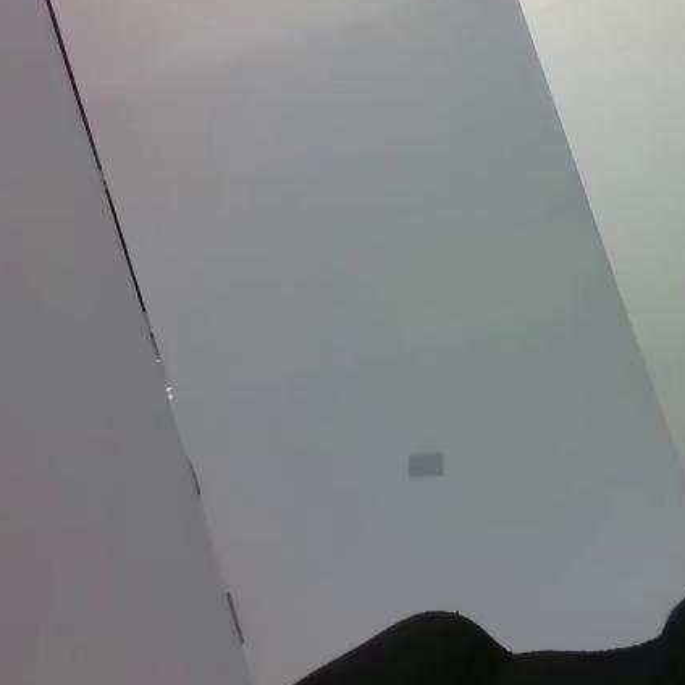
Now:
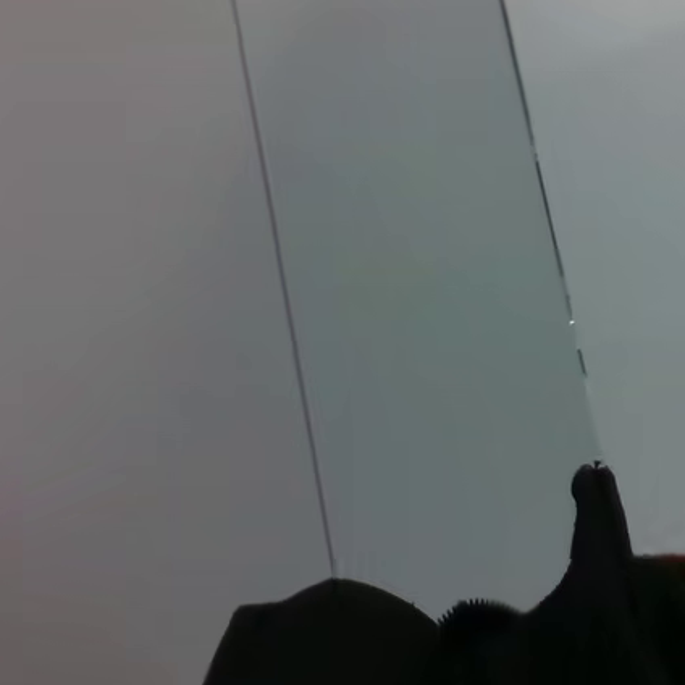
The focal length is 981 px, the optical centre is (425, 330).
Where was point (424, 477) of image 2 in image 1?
out of view
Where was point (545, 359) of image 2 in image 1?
[132, 426]
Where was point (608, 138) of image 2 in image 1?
[185, 170]
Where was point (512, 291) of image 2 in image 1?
[86, 350]
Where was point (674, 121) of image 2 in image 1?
[256, 152]
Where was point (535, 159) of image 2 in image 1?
[102, 194]
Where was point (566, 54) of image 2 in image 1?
[128, 75]
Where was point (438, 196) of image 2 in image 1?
out of view
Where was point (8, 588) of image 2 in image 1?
out of view
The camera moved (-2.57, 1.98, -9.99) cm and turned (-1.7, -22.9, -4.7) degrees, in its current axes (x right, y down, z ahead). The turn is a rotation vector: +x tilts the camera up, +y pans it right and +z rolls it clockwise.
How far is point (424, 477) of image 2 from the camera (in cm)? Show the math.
Same point in image 1: out of view, so can't triangulate
Depth by eye ~ 79.2 cm
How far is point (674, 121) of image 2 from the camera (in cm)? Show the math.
Same point in image 1: (256, 152)
Lens distortion: small
Corrected for the turn = (256, 152) rotated by (1.7, 22.9, 4.7) degrees = (671, 121)
Disparity in x = 671 - 674 = -3 px, too small to triangulate
Depth by eye ~ 98.7 cm
